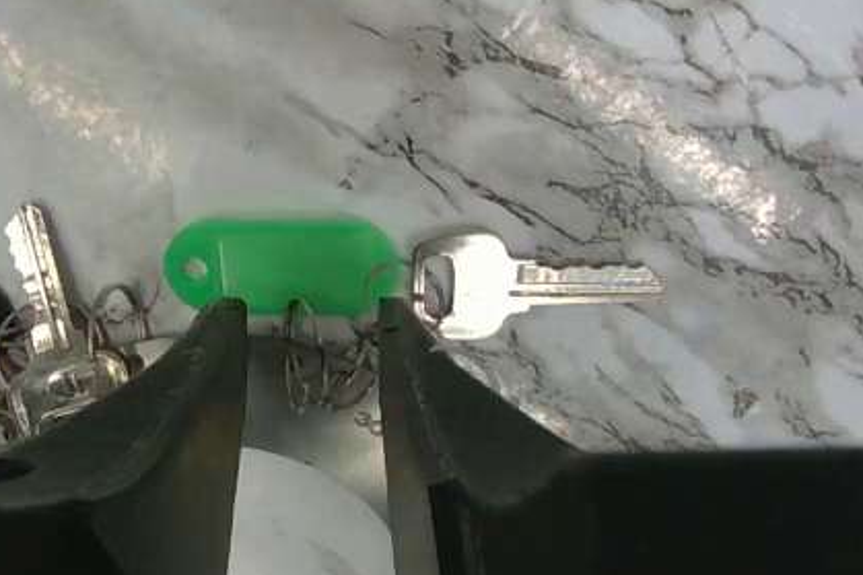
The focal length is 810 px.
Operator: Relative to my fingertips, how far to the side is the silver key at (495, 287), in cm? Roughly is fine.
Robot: right by 4cm
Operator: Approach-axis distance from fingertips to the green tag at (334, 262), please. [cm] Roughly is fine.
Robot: roughly 2cm
